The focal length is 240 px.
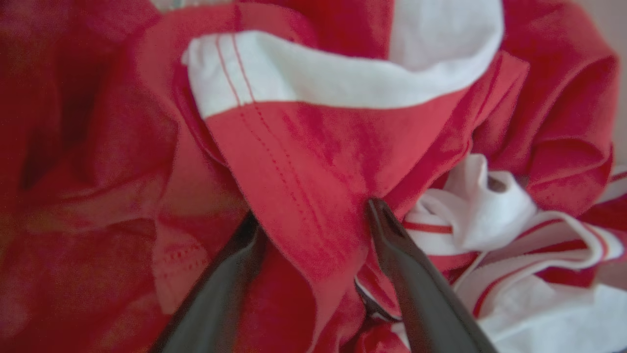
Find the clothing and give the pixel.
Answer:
(314, 162)

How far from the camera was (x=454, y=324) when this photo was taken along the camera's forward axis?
56 mm
